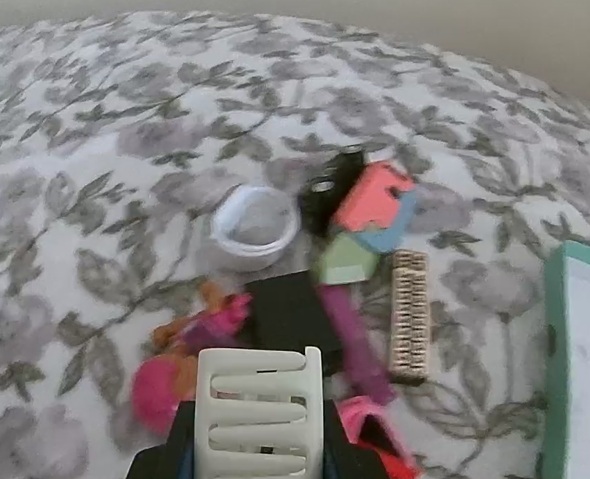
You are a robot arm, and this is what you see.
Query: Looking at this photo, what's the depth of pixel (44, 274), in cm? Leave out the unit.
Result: 25.0
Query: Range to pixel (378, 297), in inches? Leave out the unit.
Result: 9.9
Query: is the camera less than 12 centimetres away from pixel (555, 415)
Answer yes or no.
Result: No.
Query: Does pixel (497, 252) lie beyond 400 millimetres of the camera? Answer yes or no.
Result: No.
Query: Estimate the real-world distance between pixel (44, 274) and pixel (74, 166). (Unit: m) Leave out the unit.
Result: 0.108
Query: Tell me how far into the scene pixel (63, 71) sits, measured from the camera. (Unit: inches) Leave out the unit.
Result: 17.1
